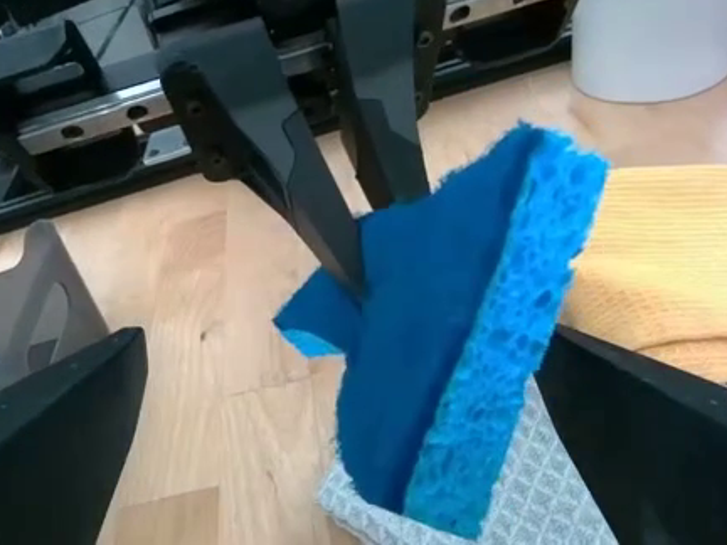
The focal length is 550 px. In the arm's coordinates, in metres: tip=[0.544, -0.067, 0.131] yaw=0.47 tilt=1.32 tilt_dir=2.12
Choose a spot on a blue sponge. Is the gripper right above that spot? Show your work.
Blue sponge: pixel (440, 337)
Where the gripper would land: (343, 364)
Gap right in the image ≈ 0.019 m
Gap up in the image ≈ -0.015 m (measured parallel to the ground, though from here the point appears above the landing spot)
Image right, in the arm's axes = (cos(yaw), sin(yaw)) = (cos(0.47), sin(0.47)) = (0.892, 0.453)
Image up, in the arm's axes = (-sin(yaw), cos(yaw)) = (-0.453, 0.892)
Move = gap right × image right + gap up × image up = 0.019 × (0.892, 0.453) + (-0.015) × (-0.453, 0.892) = (0.024, -0.005) m
Goal = tip + move = (0.544, -0.067) + (0.024, -0.005) = (0.568, -0.072) m
Distance to move = √(0.024² + (-0.005)²) = 0.025 m
Lined up (within 0.02 m)? 0.025 ≥ 0.02, so no
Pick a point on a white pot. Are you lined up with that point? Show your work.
White pot: pixel (657, 31)
Where the gripper would land: (343, 364)
Gap right in the image ≈ 0.202 m
Gap up in the image ≈ 0.259 m
Image right, in the arm's axes = (cos(yaw), sin(yaw)) = (cos(0.47), sin(0.47)) = (0.892, 0.453)
Image up, in the arm's axes = (-sin(yaw), cos(yaw)) = (-0.453, 0.892)
Move = gap right × image right + gap up × image up = 0.202 × (0.892, 0.453) + 0.259 × (-0.453, 0.892) = (0.063, 0.323) m
Goal = tip + move = (0.544, -0.067) + (0.063, 0.323) = (0.607, 0.256) m
Distance to move = √(0.063² + 0.323²) = 0.329 m
Lined up (within 0.02 m)? 0.329 ≥ 0.02, so no
